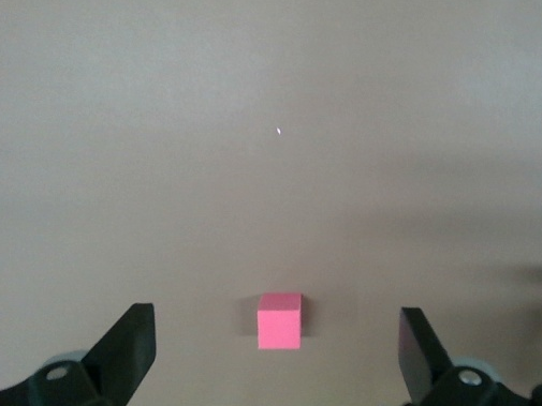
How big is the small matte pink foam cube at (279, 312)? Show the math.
Physical size ≈ 8.0 cm
Endpoints: (279, 292), (279, 348)
Size in pixels = 348 − 292 = 56 px
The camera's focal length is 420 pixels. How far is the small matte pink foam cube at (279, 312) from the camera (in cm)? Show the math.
Distance from the camera = focal length × physical size / size in pixels = 420 × 8.0 / 56 = 60.0 cm
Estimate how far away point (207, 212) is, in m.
0.629
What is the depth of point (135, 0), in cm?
58.5
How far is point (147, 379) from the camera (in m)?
0.672
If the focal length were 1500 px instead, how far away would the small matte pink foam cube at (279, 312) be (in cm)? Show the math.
Distance from the camera = focal length × physical size / size in pixels = 1500 × 8.0 / 56 = 214.3 cm
